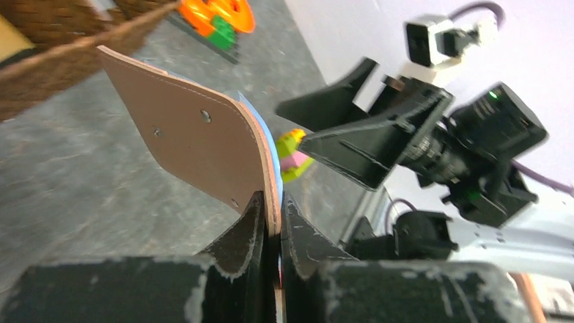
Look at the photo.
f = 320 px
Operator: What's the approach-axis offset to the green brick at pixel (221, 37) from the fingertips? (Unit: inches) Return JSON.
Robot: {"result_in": 12}
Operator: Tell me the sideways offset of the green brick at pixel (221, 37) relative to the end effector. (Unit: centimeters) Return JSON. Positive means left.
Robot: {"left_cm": 7}
